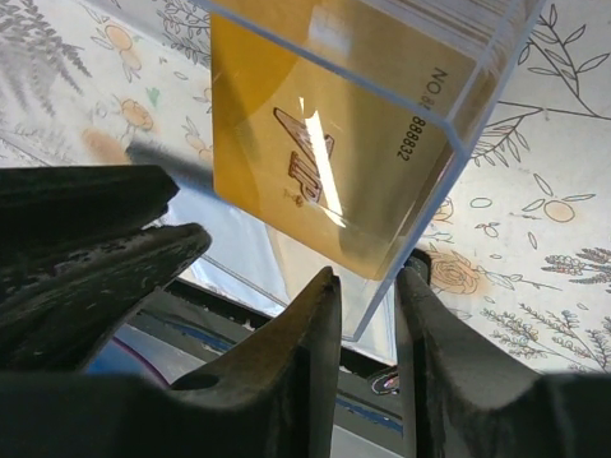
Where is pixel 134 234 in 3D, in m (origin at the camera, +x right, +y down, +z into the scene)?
(-0.035, 0.001, 0.119)

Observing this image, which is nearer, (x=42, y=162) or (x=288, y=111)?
(x=288, y=111)

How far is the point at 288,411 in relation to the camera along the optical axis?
6.8cm

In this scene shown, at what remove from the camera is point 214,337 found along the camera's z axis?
0.457 m

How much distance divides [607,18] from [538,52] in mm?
18

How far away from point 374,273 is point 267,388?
0.088 m

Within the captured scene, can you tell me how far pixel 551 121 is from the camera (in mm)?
140

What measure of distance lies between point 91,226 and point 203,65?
96 mm

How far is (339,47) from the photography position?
0.328 ft

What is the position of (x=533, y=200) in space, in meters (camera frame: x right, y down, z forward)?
(0.071, -0.009, 0.165)

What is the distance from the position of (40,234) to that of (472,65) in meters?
0.091

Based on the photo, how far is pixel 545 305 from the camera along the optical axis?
0.202 m

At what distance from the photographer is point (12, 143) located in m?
0.364

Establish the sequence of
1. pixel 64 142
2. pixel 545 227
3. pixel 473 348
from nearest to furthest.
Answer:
pixel 473 348, pixel 545 227, pixel 64 142

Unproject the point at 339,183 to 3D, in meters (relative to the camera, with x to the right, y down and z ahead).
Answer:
(0.008, -0.011, 0.131)

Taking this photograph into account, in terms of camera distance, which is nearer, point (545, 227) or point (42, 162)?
point (545, 227)

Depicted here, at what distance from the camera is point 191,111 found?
9.03 inches

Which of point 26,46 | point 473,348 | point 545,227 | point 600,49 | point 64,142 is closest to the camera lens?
point 473,348

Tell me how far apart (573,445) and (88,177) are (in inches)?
4.28

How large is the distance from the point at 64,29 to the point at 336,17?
178 millimetres

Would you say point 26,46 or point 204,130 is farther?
point 26,46

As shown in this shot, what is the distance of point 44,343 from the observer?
0.363 feet

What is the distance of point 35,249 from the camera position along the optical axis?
0.121m
